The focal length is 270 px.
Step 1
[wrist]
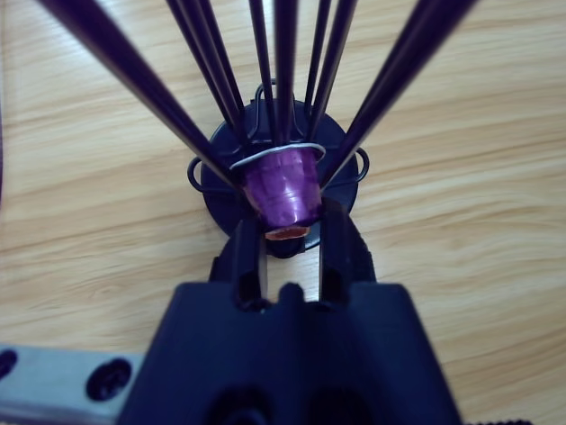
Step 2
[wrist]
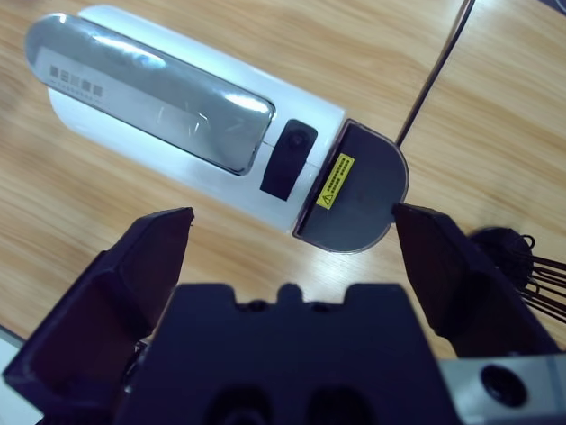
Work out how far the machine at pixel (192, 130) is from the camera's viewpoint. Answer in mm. 172
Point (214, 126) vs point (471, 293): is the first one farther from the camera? yep
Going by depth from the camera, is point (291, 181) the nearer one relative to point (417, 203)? yep
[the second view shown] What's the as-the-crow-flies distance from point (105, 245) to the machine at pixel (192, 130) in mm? 338
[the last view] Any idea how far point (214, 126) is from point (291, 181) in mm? 59
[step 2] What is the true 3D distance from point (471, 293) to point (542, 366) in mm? 30
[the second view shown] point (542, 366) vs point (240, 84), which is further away point (240, 84)
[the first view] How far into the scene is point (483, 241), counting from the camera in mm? 191
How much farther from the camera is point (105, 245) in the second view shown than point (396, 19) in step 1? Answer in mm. 207
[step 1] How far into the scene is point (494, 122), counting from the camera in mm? 199
